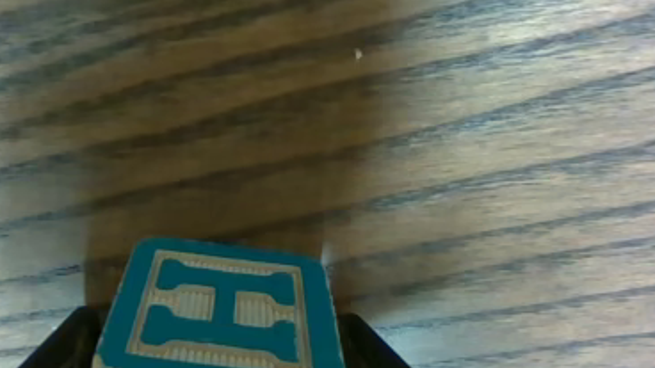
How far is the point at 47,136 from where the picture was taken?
0.265 ft

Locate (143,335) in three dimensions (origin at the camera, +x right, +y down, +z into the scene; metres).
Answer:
(-0.023, 0.019, 0.070)

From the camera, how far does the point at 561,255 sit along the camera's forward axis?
99 millimetres

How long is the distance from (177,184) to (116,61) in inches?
0.82

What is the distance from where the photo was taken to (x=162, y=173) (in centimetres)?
8.6

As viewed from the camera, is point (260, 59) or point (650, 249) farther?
point (650, 249)

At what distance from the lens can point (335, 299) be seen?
0.324 ft

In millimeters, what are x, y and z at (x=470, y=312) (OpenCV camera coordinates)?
(23, 21, 102)

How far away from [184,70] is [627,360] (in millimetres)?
89

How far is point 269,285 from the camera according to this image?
8.4cm

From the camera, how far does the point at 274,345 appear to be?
74mm

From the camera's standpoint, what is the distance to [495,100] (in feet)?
0.283

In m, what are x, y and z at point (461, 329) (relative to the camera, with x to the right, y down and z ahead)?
(0.022, 0.024, 0.104)

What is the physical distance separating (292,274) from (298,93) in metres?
0.027

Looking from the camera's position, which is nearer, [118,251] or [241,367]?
[241,367]

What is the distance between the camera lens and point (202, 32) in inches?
3.03

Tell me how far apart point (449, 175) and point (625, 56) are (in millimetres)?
28

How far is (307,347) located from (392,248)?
26 mm

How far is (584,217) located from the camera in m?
0.096

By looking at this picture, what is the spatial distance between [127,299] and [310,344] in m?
0.025
